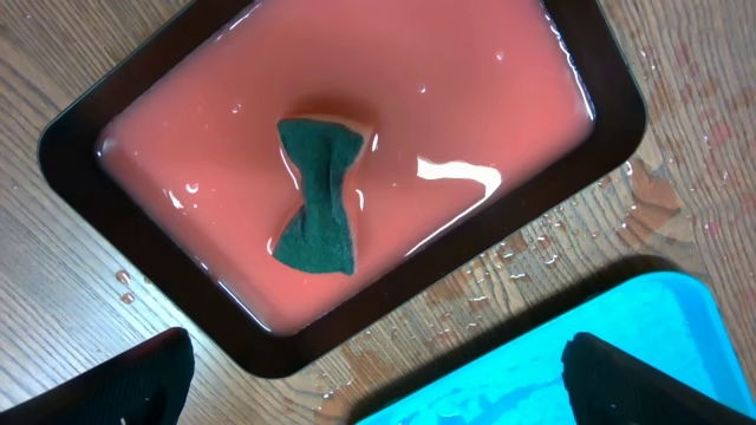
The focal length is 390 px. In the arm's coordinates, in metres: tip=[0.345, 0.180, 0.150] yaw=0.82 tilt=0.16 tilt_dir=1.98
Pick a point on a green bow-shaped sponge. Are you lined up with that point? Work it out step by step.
Green bow-shaped sponge: at (320, 195)
Going straight down, the gripper lands at: (362, 194)
Offset right in the image ≈ -0.024 m
Offset up in the image ≈ 0.005 m
Image right, in the arm's axes = (cos(yaw), sin(yaw)) = (cos(0.82), sin(0.82)) = (0.682, 0.731)
Image up, in the arm's axes = (-sin(yaw), cos(yaw)) = (-0.731, 0.682)
Move = offset right × image right + offset up × image up = -0.024 × (0.682, 0.731) + 0.005 × (-0.731, 0.682) = (-0.020, -0.014) m
Target = tip + move = (0.345, 0.180) + (-0.020, -0.014) = (0.325, 0.166) m
Length of the move = √((-0.020)² + (-0.014)²) = 0.024 m
Lined up (within 0.02 m)? 0.024 ≥ 0.02, so no
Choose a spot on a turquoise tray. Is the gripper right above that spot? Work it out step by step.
Turquoise tray: at (626, 325)
Going straight down, the gripper lands at: (362, 194)
Offset right in the image ≈ 0.196 m
Offset up in the image ≈ -0.103 m
Image right, in the arm's axes = (cos(yaw), sin(yaw)) = (cos(0.82), sin(0.82)) = (0.682, 0.731)
Image up, in the arm's axes = (-sin(yaw), cos(yaw)) = (-0.731, 0.682)
Move = offset right × image right + offset up × image up = 0.196 × (0.682, 0.731) + (-0.103) × (-0.731, 0.682) = (0.209, 0.073) m
Target = tip + move = (0.345, 0.180) + (0.209, 0.073) = (0.554, 0.253) m
Length of the move = √(0.209² + 0.073²) = 0.221 m
Lined up (within 0.02 m)? 0.221 ≥ 0.02, so no
